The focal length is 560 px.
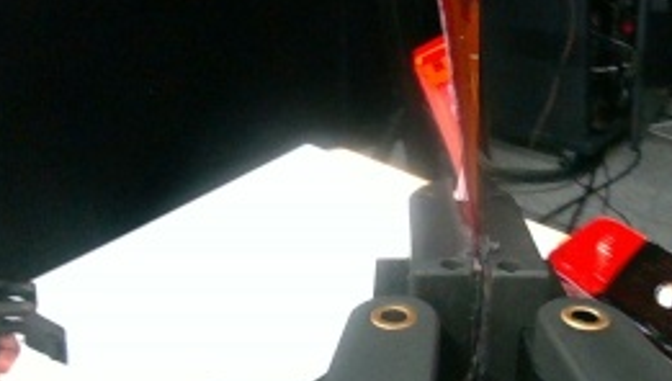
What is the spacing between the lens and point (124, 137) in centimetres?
131.6

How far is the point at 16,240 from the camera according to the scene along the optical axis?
1.23 meters

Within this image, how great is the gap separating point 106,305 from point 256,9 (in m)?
1.00

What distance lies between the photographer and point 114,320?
1.930ft

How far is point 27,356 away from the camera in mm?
569

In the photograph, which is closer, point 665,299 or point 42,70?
point 665,299

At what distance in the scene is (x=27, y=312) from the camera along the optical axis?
0.40 meters

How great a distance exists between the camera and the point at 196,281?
24.19 inches

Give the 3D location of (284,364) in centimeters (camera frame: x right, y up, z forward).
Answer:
(-4.2, -14.9, 48.2)

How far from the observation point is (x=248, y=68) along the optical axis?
4.839ft

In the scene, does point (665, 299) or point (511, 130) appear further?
point (511, 130)

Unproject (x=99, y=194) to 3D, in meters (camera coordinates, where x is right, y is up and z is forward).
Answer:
(-0.521, -0.010, 1.312)

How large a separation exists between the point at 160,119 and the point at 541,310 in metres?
1.37

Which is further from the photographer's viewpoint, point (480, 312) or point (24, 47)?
point (24, 47)

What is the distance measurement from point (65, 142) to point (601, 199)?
143.3 cm

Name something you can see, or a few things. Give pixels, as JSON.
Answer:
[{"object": "thin seal", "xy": [457, 50]}]

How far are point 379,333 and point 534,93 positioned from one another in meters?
1.68

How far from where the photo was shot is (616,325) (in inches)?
2.61
